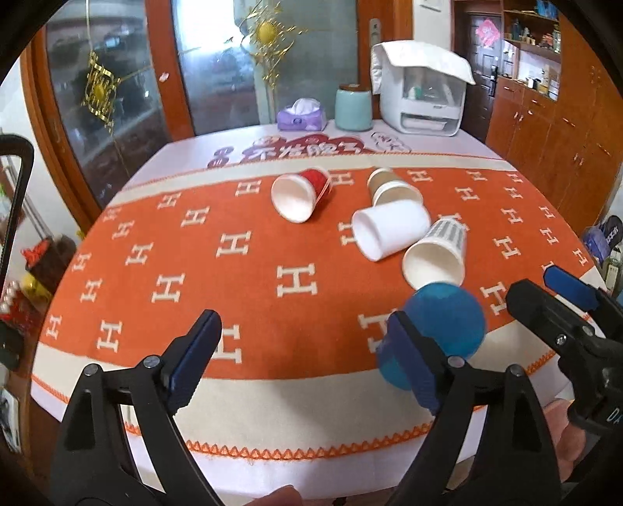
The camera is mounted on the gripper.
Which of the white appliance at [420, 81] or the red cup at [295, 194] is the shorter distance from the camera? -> That's the red cup.
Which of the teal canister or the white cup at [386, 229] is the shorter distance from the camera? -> That's the white cup.
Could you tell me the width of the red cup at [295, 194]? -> My estimate is 6.6 cm.
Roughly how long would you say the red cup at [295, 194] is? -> 9.2 cm, roughly.
